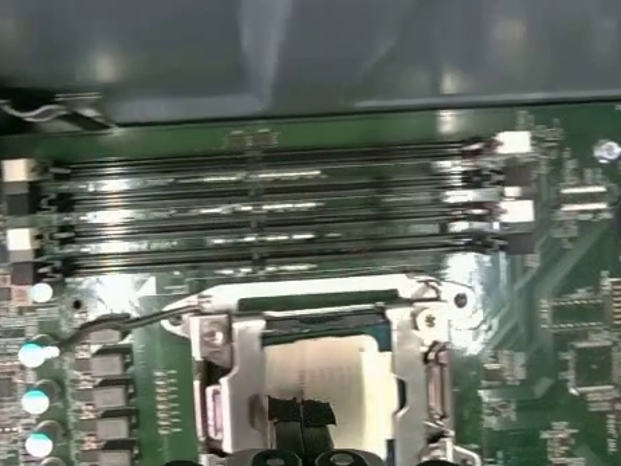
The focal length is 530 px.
The photo places pixel (513, 394) at a depth of 189 millimeters.
Between pixel (117, 306) and pixel (0, 116), the lens is nearest to pixel (0, 116).
Taking depth into account, pixel (513, 394) and pixel (70, 376) are 150 millimeters apart.
The segment joining pixel (403, 16) and pixel (0, 116) has a length of 121 millimeters.
Between pixel (403, 16) and pixel (264, 191), the one that lies farther from the camera is pixel (264, 191).
Pixel (70, 376) appears at a camera distance of 172 millimeters.
Pixel (89, 308) is at a depth of 172 millimeters.
